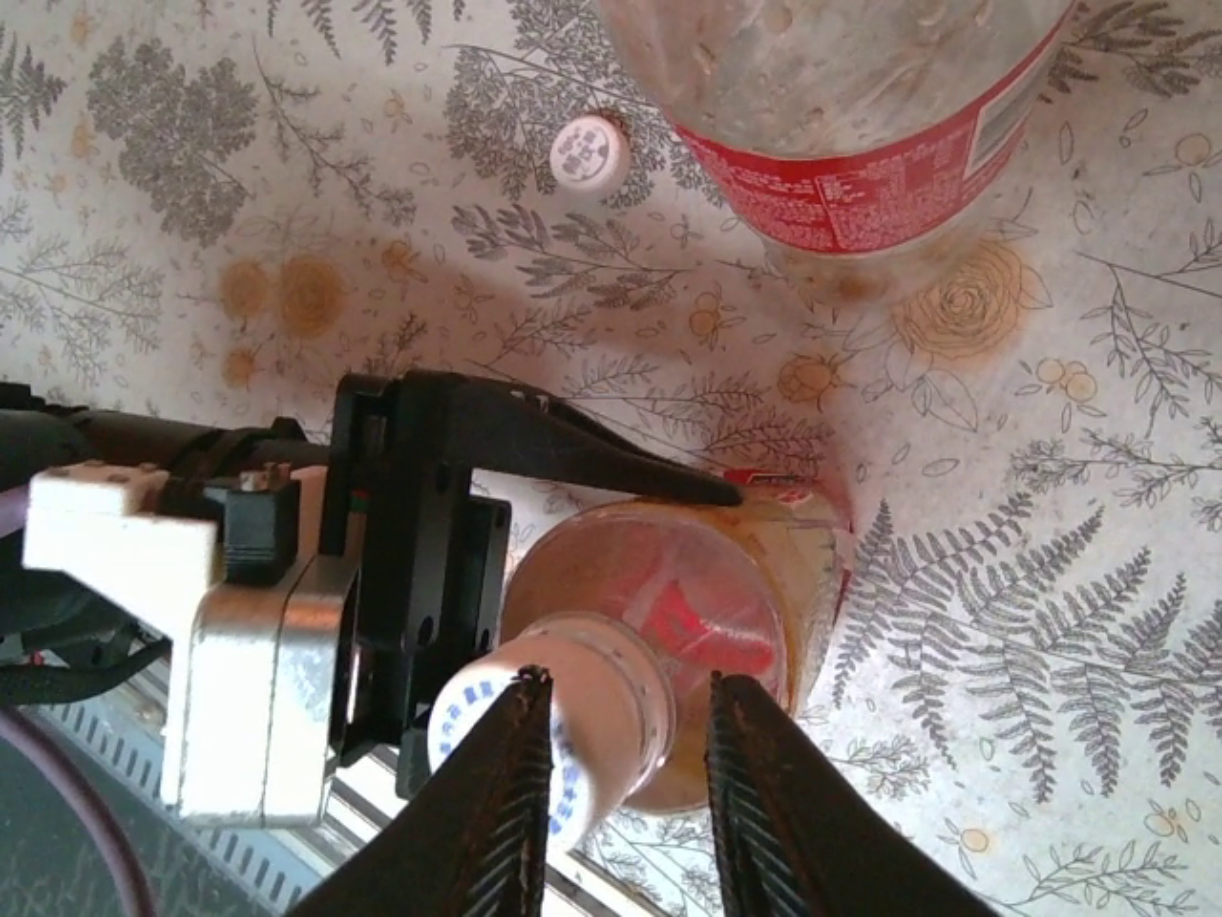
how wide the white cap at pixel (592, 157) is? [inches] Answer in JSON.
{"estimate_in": 1.2}
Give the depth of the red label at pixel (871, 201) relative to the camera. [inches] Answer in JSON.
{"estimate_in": 4.9}
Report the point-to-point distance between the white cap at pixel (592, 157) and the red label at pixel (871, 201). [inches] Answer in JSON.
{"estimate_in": 7.1}
